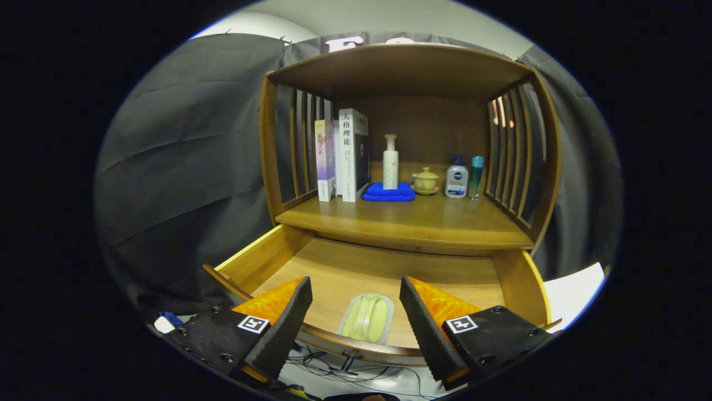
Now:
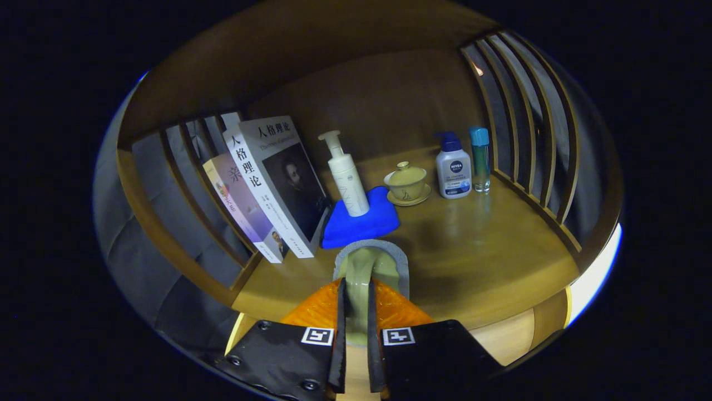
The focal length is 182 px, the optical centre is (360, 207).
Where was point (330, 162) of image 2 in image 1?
[385, 152]
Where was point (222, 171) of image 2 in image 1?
[326, 129]
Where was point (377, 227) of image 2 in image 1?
[401, 195]
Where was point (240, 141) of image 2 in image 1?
[349, 118]
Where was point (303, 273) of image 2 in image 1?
[344, 206]
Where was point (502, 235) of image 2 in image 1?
[476, 213]
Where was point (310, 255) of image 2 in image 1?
[353, 200]
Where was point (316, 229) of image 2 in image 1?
[362, 187]
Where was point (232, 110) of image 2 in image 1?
[329, 99]
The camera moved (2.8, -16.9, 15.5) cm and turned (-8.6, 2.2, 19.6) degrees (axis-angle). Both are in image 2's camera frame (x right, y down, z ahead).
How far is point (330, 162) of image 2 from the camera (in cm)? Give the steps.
Same point in image 1: (385, 152)
Lens distortion: too large to triangulate
Depth by eye ≈ 29.3 cm
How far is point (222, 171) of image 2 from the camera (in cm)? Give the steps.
Same point in image 1: (326, 129)
Lens distortion: too large to triangulate
Depth by eye ≈ 20.6 cm
